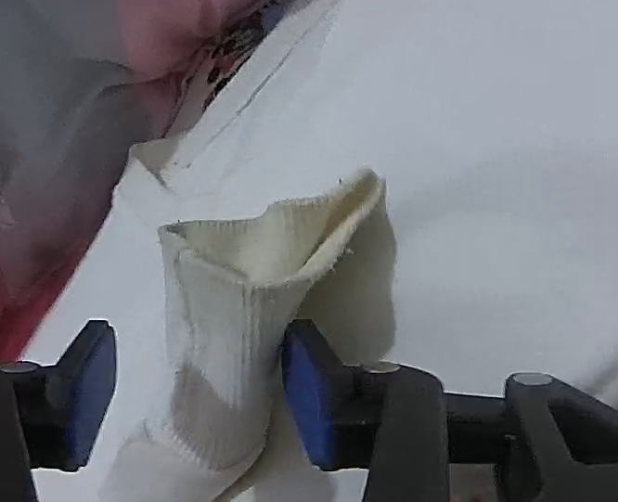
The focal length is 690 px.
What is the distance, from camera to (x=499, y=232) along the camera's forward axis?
0.13 metres

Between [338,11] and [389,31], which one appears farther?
[338,11]

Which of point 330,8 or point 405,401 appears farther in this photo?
point 330,8

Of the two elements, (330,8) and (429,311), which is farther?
(330,8)

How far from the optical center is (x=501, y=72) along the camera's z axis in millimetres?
148

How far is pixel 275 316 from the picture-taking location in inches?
5.39

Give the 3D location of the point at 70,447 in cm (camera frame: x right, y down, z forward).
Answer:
(-3.4, 3.0, 9.6)

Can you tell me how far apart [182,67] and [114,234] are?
9.7cm

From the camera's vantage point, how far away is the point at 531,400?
0.09m

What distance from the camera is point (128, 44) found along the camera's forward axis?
315 millimetres

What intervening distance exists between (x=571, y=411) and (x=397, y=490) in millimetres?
32

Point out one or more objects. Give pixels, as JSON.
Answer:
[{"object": "ribbed cuff", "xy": [255, 278]}]

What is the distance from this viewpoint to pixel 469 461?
96 millimetres

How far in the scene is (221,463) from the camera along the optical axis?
0.14 metres

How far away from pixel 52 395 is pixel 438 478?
5.7 cm

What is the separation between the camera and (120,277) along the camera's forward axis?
1.035 feet

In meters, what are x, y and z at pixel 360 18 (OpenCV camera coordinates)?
(0.019, -0.080, 0.233)

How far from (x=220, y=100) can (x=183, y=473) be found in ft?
0.69
